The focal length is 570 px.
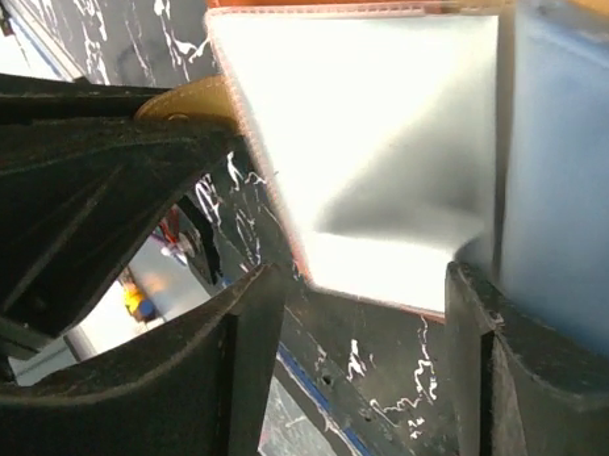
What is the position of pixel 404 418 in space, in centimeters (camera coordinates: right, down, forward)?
(4.5, 8.5, 25.4)

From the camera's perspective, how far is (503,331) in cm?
8.9

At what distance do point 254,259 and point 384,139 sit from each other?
207 millimetres

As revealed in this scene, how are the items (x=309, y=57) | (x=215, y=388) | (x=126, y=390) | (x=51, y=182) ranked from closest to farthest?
1. (x=126, y=390)
2. (x=215, y=388)
3. (x=309, y=57)
4. (x=51, y=182)

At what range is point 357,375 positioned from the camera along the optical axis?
27.9 cm

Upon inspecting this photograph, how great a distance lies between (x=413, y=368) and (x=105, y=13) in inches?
9.90

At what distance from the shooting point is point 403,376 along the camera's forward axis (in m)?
0.231

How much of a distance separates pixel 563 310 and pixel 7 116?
5.54 inches

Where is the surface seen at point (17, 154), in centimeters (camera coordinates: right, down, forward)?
(-6.4, -1.7, 13.9)

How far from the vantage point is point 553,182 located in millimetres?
96

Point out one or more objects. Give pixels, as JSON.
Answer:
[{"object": "cloudy clear pocket", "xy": [358, 121]}]

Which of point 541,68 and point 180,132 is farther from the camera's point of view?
point 180,132

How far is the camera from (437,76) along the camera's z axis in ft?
0.353

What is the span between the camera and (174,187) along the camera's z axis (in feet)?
0.587

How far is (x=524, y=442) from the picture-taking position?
0.208 feet

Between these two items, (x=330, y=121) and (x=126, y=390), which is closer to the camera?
(x=126, y=390)

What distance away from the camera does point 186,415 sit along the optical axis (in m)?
0.081
